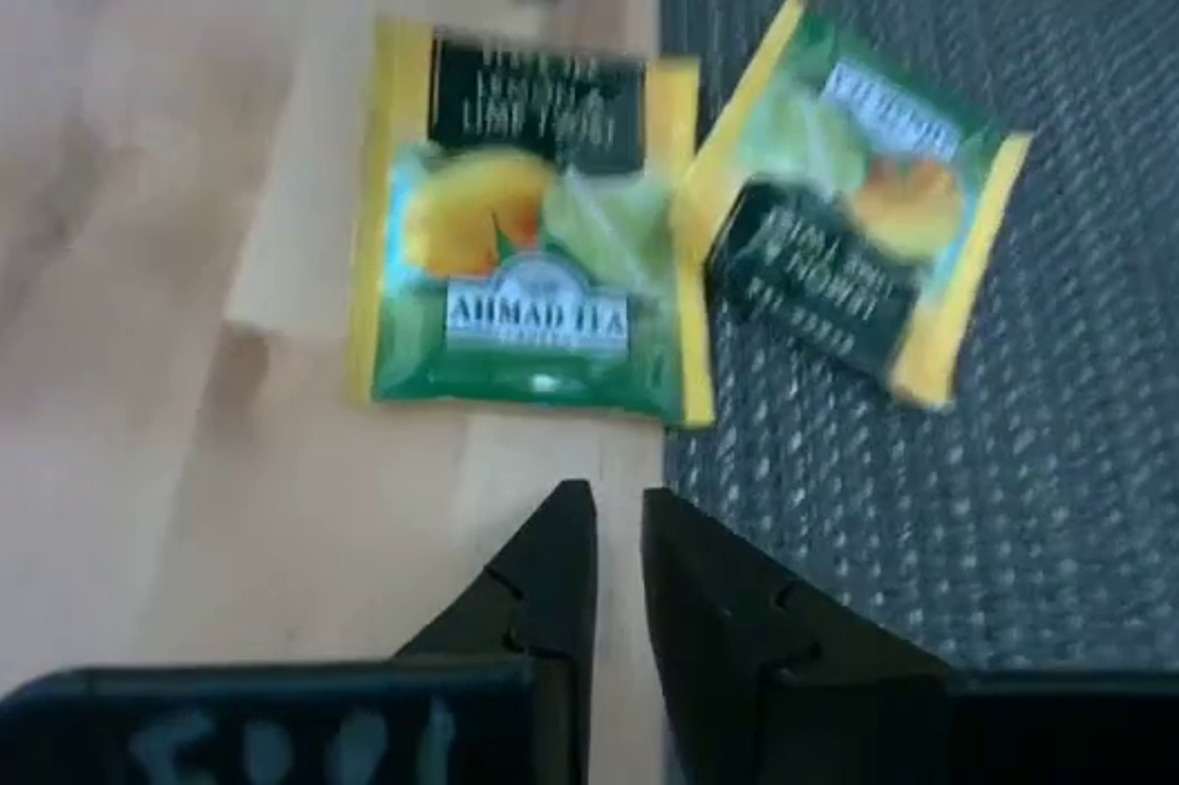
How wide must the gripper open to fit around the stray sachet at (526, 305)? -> 5.8 centimetres.
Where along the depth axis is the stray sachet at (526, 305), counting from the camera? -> 12.8 centimetres.
